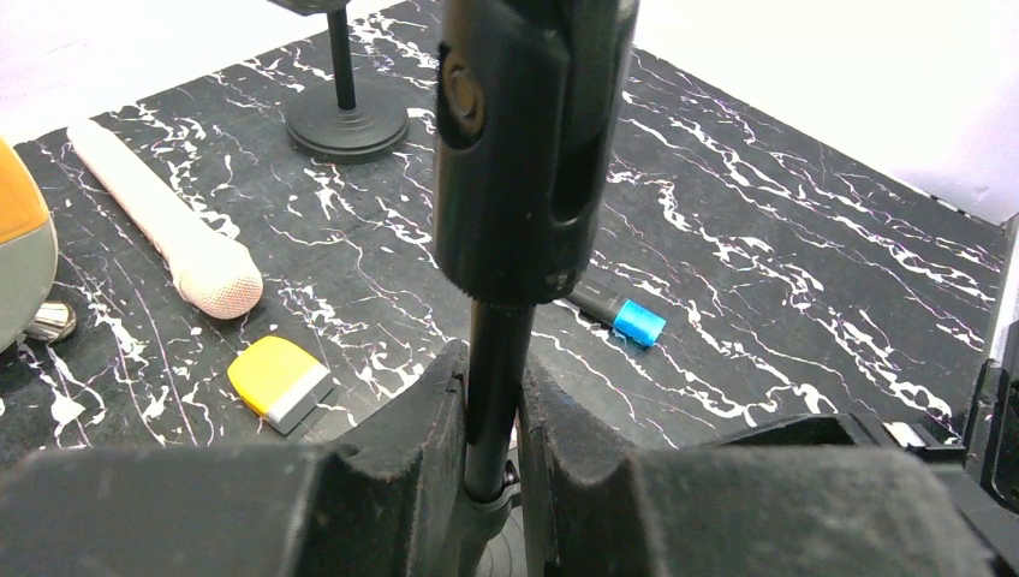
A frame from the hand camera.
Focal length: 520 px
1. Does the width of the yellow-grey block at 279,381 exceed 3cm?
yep
2. Could you figure out which of the cream microphone at 167,233 and the black mic holder at 499,350 is farther away? Answer in a sentence.
The cream microphone is further.
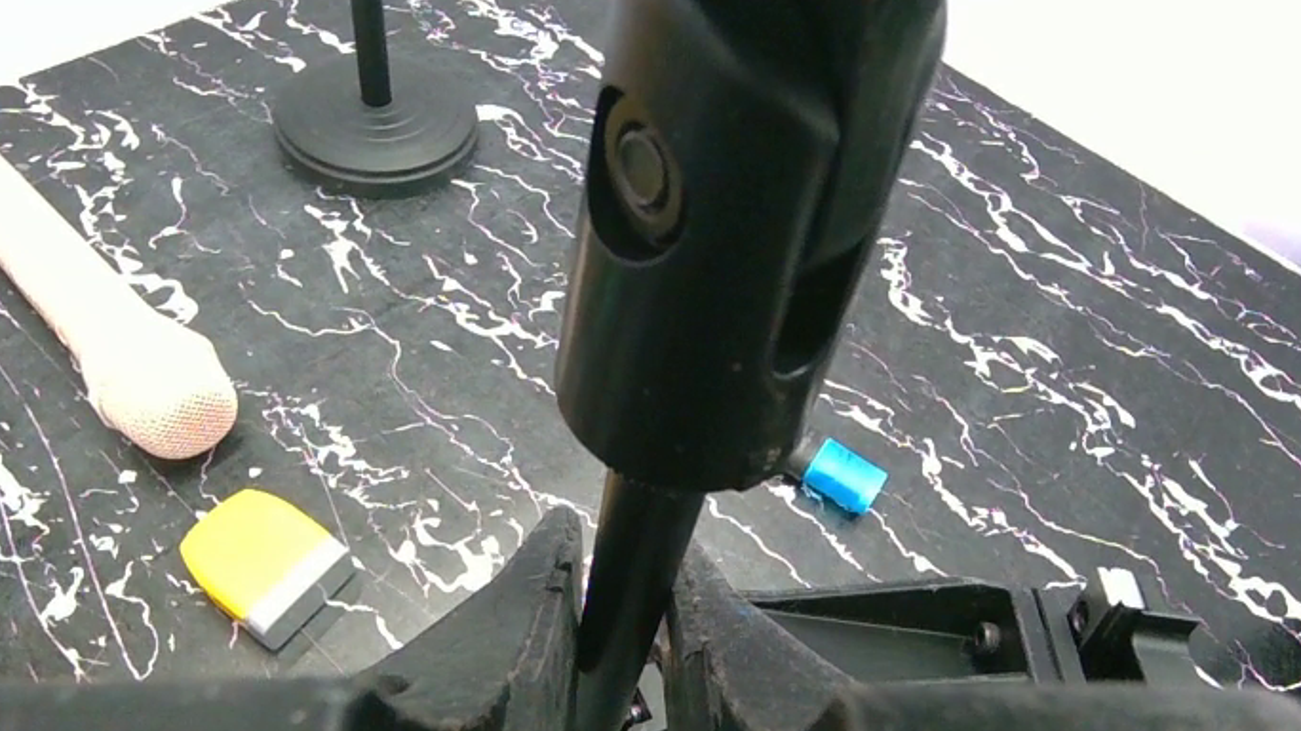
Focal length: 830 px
3. Does the width of the yellow-and-grey block at 265,562 exceed 10cm?
nope
4. Could you figure out which of the clip at 737,223 and the yellow-and-grey block at 265,562 is farther away? Answer in a sentence.
The yellow-and-grey block is further.
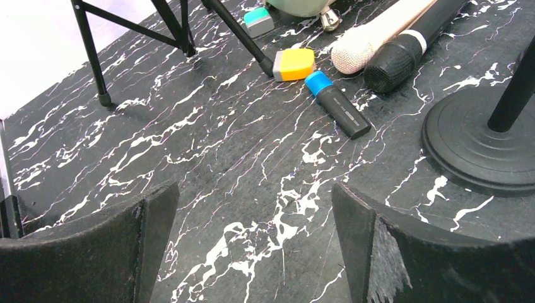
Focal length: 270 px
5. Does the width of the blue-capped marker at 337,104 exceed 6cm?
nope
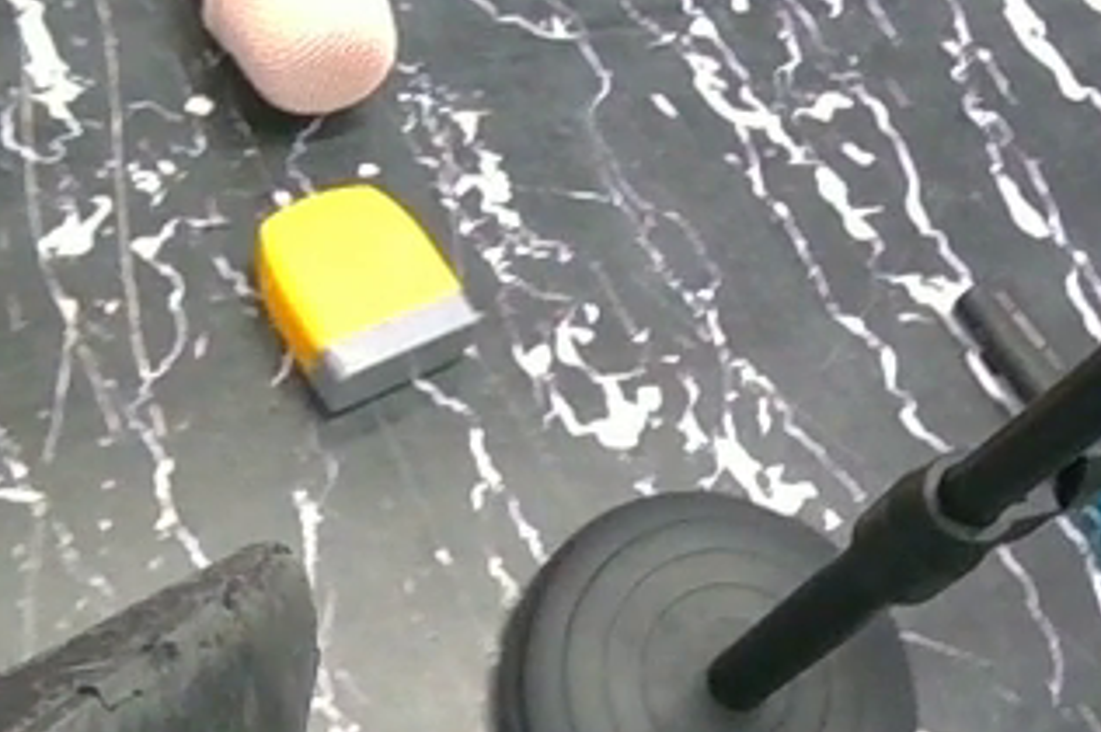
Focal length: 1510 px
6. Does the width of the orange block at 357,291 exceed 9.6cm?
nope
